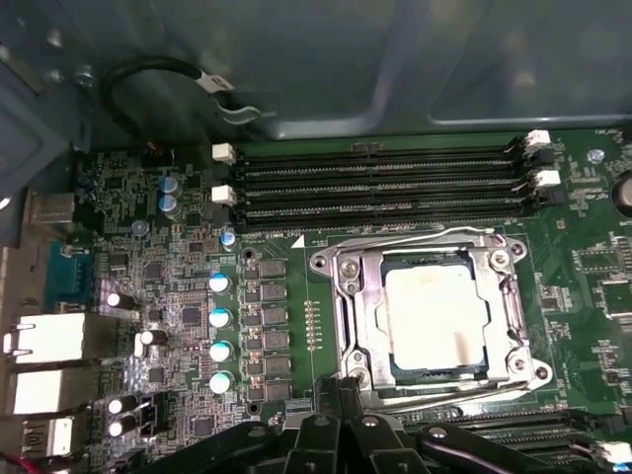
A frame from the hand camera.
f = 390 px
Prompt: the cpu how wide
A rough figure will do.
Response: roughly 2 in

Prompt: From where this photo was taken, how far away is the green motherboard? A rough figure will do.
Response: roughly 7 in

